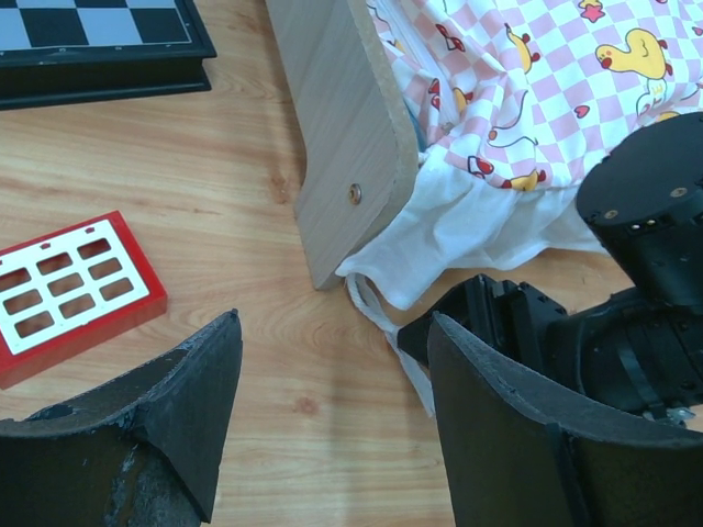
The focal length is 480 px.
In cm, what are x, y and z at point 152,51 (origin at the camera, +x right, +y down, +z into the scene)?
(-14.5, -15.4, 33.9)

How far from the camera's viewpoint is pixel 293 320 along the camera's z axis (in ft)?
1.089

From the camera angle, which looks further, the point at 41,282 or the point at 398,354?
the point at 398,354

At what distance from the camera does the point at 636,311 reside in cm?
21.5

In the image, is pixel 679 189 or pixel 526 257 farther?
pixel 526 257

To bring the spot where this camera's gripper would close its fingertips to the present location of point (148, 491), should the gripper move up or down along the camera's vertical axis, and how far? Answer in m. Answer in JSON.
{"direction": "down", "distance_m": 0.017}

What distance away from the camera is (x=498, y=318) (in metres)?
0.258

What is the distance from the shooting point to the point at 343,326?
0.344 metres

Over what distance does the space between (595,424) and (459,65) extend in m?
0.281

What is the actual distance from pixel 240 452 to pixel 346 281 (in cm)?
14.0

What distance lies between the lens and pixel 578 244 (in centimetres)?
38.5

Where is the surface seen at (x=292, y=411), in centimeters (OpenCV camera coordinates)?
(-3.8, 9.6, 30.5)

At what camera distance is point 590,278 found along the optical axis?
46.1cm

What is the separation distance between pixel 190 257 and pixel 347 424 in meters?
0.156

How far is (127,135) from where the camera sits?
13.61 inches

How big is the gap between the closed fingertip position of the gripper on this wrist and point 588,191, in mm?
116

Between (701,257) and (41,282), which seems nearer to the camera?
(701,257)

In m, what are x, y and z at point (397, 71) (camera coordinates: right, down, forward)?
(0.029, -0.125, 0.310)

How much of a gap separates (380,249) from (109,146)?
0.213m

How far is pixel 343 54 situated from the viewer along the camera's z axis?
277 millimetres

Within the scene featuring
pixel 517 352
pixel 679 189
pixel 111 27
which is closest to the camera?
pixel 679 189

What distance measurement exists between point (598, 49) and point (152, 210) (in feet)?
1.056

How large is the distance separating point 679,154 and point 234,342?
0.533 ft

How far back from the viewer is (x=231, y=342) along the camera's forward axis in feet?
0.433

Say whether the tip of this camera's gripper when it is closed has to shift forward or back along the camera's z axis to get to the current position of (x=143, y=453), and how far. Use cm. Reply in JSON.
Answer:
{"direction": "back", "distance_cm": 7.8}

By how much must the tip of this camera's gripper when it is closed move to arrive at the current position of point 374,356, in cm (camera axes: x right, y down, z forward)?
(2.1, 4.8, 19.4)

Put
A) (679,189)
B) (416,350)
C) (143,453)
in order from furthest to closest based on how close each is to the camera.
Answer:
(416,350), (679,189), (143,453)
